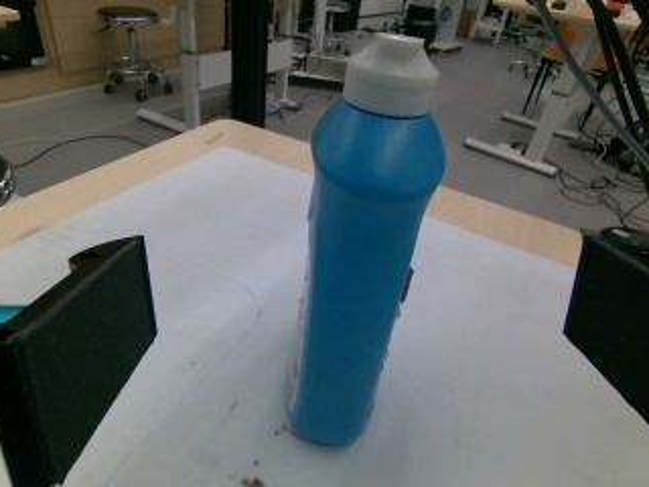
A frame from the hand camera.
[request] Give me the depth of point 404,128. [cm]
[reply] 14.9 cm
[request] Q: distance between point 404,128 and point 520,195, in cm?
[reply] 207.0 cm
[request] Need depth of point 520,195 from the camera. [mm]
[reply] 2019 mm
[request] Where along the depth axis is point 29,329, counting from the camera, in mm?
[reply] 55 mm
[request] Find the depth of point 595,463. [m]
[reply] 0.249 m
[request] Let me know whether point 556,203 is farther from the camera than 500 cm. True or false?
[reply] false
